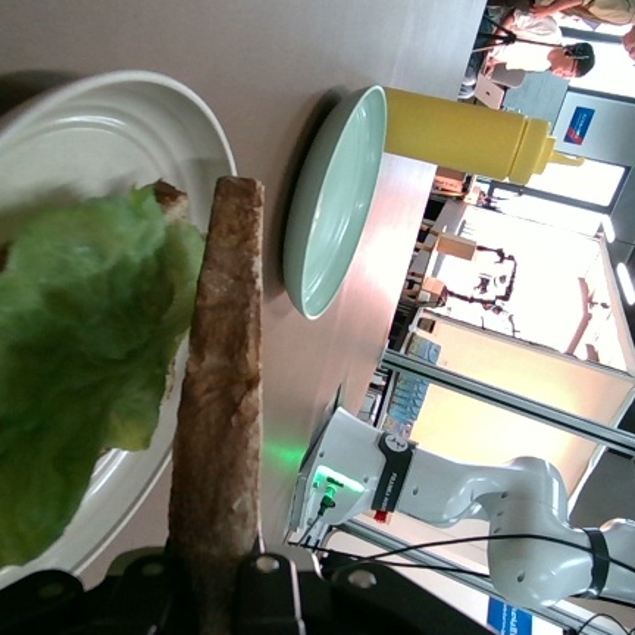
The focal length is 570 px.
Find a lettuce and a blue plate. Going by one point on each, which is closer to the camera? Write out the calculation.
Lettuce: pixel (58, 359), depth ≈ 17.2 cm
Blue plate: pixel (319, 265), depth ≈ 54.0 cm
Comparison: 17.2 < 54.0
Answer: lettuce
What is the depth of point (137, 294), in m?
0.193
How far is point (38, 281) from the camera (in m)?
0.165
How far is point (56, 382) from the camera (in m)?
0.172
